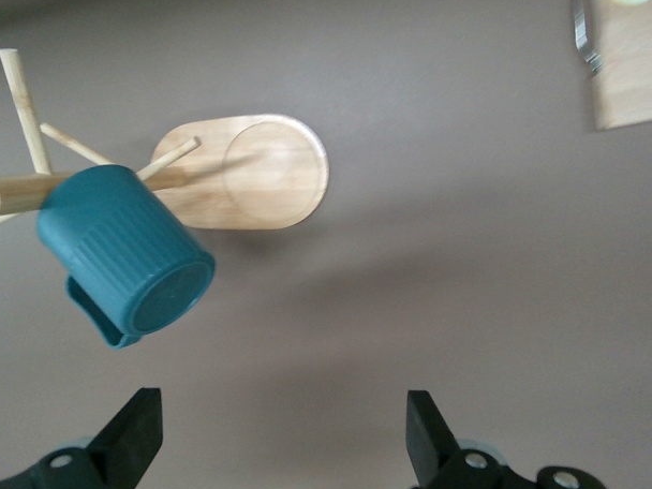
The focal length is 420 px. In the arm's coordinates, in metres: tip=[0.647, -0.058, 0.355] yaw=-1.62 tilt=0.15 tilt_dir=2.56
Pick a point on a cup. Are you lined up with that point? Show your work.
Cup: at (135, 265)
Spot straight below the gripper: (326, 226)
Error right in the picture ~ -0.108 m
Error up in the picture ~ 0.027 m (as if seen from straight overhead; perspective puts the point's pixel below the landing spot)
Picture right, in the arm's axes = (cos(yaw), sin(yaw)) = (cos(-1.62), sin(-1.62)) = (-0.049, -0.999)
Picture up, in the arm's axes = (-sin(yaw), cos(yaw)) = (0.999, -0.049)
Move = error right * picture right + error up * picture up = -0.108 * (-0.049, -0.999) + 0.027 * (0.999, -0.049) = (0.032, 0.107) m
New position = tip + move = (0.647, -0.058) + (0.032, 0.107) = (0.679, 0.049) m
Distance to move = sqrt(0.032**2 + 0.107**2) = 0.112 m
Lined up (within 0.02 m)? 0.112 >= 0.02, so no
